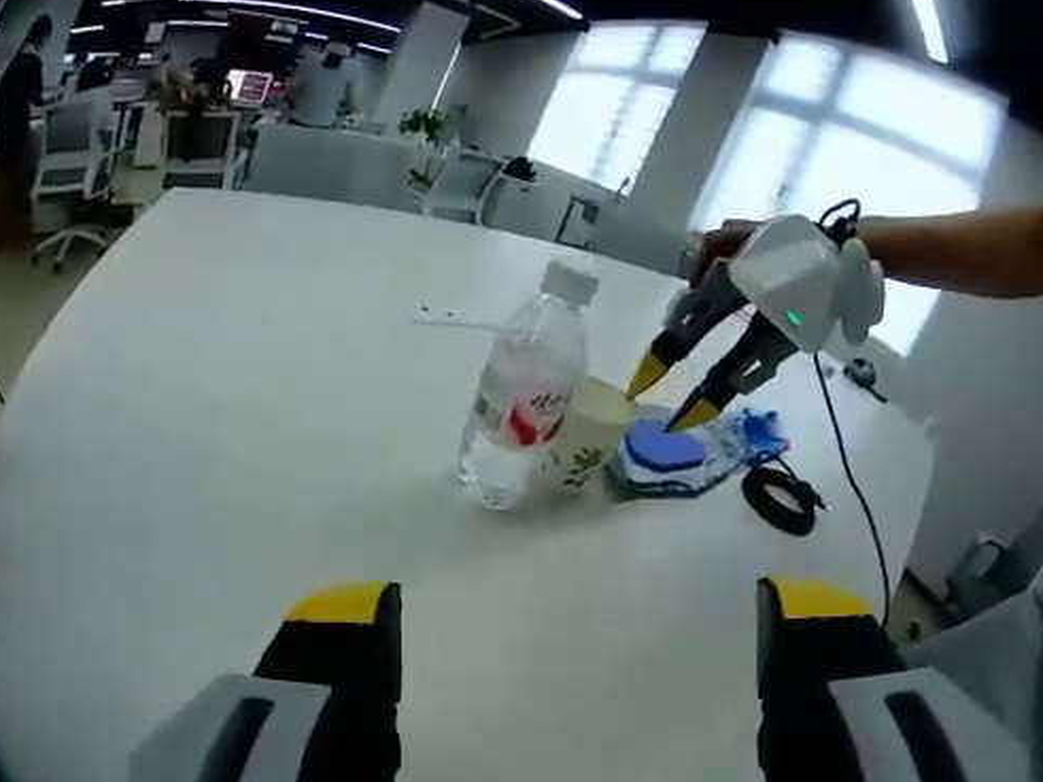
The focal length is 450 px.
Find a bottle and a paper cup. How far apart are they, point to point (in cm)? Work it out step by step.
Bottle: at (536, 362), depth ≈ 26.0 cm
Paper cup: at (597, 419), depth ≈ 31.9 cm
Difference in the image plane ≈ 5.4 cm
Depth difference = 31.9 - 26.0 = 5.9 cm
Straight-line distance = √(difference in the image plane² + depth difference²) = √(5.4² + 5.9²) = 8.0 cm
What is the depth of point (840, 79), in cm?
202.8
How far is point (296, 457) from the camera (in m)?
0.264
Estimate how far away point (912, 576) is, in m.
1.873
